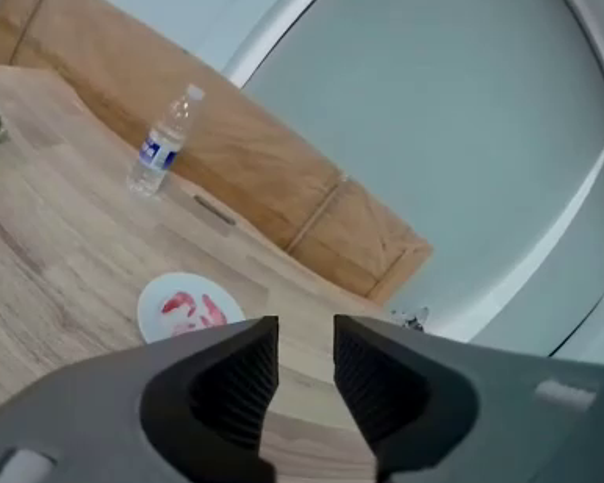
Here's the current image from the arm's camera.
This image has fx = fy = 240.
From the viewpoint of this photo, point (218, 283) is 40.3 centimetres away.
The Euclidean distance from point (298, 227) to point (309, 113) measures 39.8 centimetres.
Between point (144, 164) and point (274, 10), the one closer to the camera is point (144, 164).
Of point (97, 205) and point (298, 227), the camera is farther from point (298, 227).
